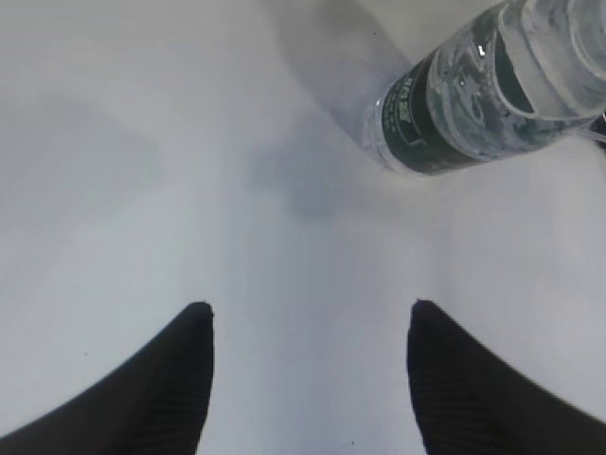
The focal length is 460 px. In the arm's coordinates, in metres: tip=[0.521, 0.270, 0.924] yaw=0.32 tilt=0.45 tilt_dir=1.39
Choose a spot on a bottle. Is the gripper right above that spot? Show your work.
Bottle: at (516, 81)
Where the gripper would land: (250, 272)
Offset right in the picture ≈ 0.077 m
Offset up in the picture ≈ 0.079 m
Picture right, in the arm's axes = (cos(yaw), sin(yaw)) = (cos(0.32), sin(0.32)) = (0.949, 0.315)
Picture up, in the arm's axes = (-sin(yaw), cos(yaw)) = (-0.315, 0.949)
Move = offset right × picture right + offset up × picture up = 0.077 × (0.949, 0.315) + 0.079 × (-0.315, 0.949) = (0.048, 0.099) m
Target = tip + move = (0.521, 0.270) + (0.048, 0.099) = (0.569, 0.369) m
Length of the move = √(0.048² + 0.099²) = 0.110 m
Lined up (within 0.02 m)? 0.110 ≥ 0.02, so no
